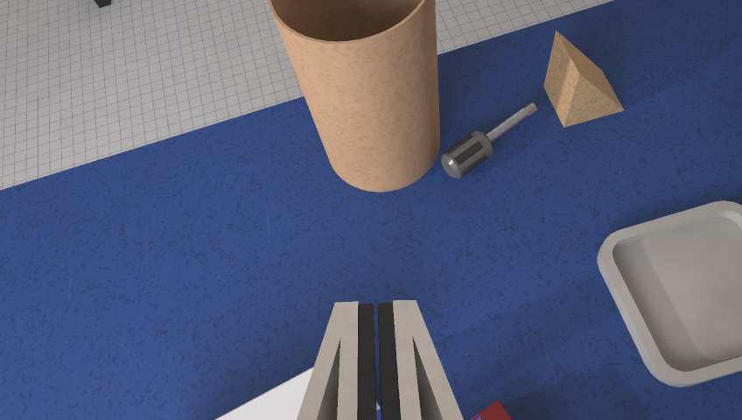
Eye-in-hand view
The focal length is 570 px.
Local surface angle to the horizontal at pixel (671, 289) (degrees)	0°
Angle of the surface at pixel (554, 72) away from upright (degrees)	0°
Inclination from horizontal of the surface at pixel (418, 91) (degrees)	90°
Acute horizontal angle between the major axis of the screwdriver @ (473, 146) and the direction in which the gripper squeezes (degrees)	35°
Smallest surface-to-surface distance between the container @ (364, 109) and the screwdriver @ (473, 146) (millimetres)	7 mm
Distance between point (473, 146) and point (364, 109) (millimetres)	122 mm
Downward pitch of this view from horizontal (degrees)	63°
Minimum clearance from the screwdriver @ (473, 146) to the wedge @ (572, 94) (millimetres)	19 mm
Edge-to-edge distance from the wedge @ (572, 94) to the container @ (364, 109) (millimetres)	101 mm
